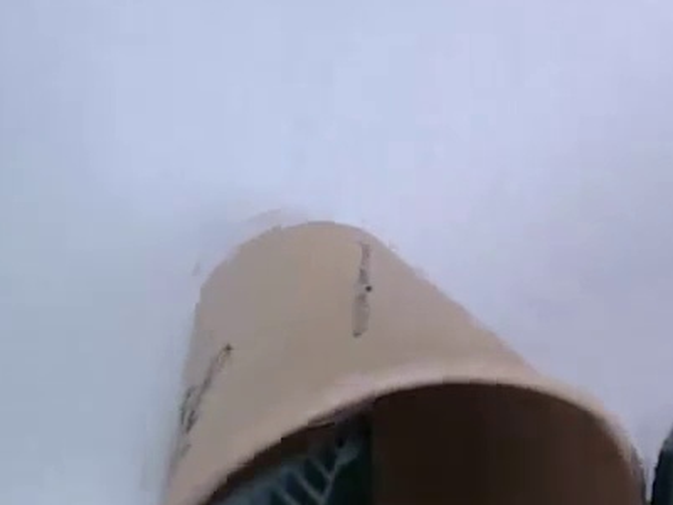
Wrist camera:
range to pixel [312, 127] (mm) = 203
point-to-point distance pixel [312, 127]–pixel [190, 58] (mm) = 35
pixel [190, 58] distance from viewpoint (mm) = 205
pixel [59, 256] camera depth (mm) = 208
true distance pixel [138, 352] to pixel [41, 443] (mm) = 36
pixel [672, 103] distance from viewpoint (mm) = 195
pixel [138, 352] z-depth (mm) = 207
